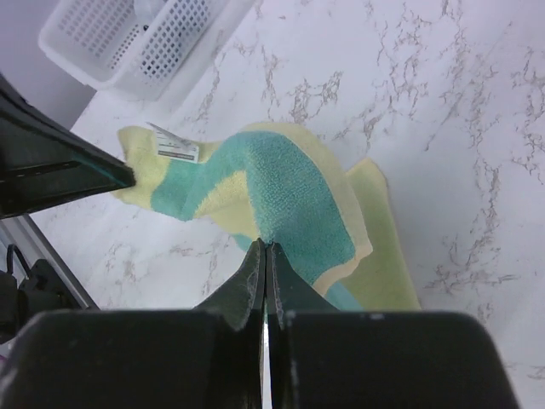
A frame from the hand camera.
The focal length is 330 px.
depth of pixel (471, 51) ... 0.391 meters
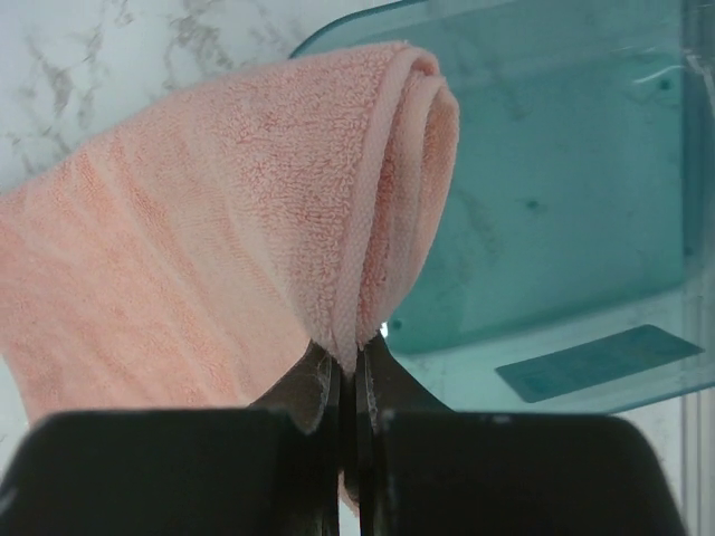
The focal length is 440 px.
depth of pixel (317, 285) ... 0.119 meters
